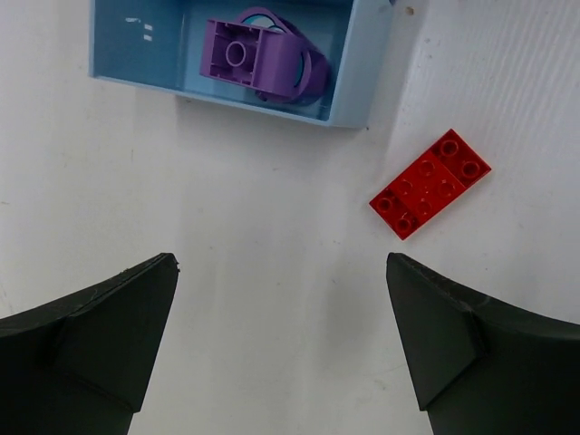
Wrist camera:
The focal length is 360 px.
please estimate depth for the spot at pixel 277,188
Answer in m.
0.265 m.
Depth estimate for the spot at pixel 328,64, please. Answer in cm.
22.8 cm.
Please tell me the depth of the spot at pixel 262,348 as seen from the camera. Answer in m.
0.299 m.
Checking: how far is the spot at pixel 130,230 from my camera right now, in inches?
13.4 in.
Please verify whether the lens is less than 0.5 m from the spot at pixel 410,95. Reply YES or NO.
YES.
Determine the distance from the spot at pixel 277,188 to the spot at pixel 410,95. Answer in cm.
11.0 cm.
